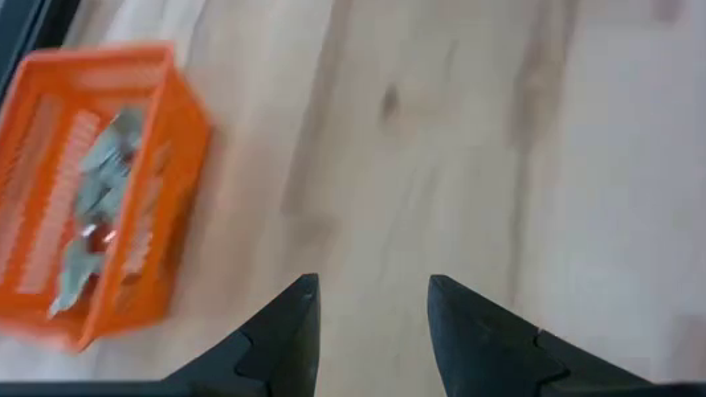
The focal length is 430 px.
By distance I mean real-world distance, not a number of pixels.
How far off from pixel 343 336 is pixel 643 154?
0.154 meters

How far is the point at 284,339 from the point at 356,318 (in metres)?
0.136

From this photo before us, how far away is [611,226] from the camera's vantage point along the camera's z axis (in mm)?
182

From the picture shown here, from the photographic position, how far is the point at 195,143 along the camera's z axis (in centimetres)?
24.4

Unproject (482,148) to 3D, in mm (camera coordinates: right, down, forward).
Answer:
(62, -24, 209)

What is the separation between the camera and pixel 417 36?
9.43 inches

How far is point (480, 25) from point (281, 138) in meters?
0.122

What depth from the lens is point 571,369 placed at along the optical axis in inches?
2.39

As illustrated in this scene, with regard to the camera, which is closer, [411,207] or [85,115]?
[411,207]

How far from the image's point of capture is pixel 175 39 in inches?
11.69

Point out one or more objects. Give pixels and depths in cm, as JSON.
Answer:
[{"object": "basket", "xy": [68, 201], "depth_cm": 26.3}]

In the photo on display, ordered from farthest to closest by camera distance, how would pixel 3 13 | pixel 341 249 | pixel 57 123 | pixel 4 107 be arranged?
pixel 3 13 > pixel 57 123 > pixel 4 107 > pixel 341 249

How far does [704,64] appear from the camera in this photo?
192 mm

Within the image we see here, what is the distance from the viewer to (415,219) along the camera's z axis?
0.680 ft

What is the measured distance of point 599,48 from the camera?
20.8cm

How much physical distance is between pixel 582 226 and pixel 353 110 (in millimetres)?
126

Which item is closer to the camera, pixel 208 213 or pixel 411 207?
pixel 411 207

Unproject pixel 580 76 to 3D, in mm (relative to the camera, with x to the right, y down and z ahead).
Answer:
(106, -57, 206)
